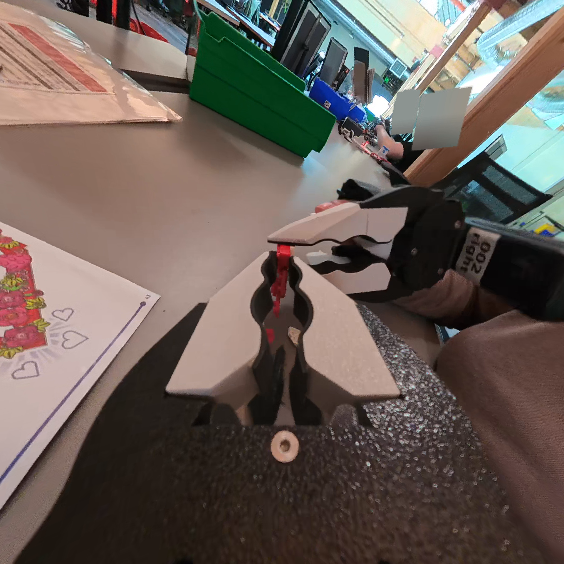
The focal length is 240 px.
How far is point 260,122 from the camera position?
1.546 ft

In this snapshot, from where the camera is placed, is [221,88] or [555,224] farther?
[555,224]

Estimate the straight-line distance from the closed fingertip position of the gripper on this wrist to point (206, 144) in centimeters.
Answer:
29.0

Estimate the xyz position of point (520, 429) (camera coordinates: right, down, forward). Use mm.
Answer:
(198, 123, 197)

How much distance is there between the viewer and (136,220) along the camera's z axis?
0.198 m

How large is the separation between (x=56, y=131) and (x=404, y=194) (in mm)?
298

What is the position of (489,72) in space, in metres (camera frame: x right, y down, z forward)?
(3.853, -3.891, 4.386)

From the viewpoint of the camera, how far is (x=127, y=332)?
0.143 m

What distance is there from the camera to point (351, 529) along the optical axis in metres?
0.040

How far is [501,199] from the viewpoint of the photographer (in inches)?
44.13

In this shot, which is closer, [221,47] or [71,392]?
[71,392]

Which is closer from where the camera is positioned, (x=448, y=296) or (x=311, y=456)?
(x=311, y=456)

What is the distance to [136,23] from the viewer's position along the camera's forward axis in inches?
84.19

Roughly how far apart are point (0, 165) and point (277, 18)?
6.689 m

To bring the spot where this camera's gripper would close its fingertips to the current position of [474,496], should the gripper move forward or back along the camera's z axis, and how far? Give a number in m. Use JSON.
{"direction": "back", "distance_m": 0.106}

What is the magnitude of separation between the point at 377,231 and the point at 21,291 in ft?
0.710

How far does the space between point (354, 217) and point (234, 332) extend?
118 mm

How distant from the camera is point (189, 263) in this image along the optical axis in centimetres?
20.0

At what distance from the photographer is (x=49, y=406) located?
10.5cm

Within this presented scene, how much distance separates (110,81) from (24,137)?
18.0cm

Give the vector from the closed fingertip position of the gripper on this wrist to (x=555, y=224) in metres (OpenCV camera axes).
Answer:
(3.881, -0.797, 3.211)

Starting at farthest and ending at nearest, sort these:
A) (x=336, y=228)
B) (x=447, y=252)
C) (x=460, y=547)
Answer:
(x=447, y=252) → (x=336, y=228) → (x=460, y=547)

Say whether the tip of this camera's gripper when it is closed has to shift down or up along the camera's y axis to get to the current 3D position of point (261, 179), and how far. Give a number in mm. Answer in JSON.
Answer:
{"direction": "up", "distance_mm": 148}

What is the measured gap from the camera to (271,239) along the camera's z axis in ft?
0.512

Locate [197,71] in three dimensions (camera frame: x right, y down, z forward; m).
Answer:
(-0.137, -0.342, 0.384)

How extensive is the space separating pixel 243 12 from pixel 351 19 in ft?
7.694

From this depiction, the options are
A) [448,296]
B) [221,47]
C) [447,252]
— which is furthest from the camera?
[221,47]
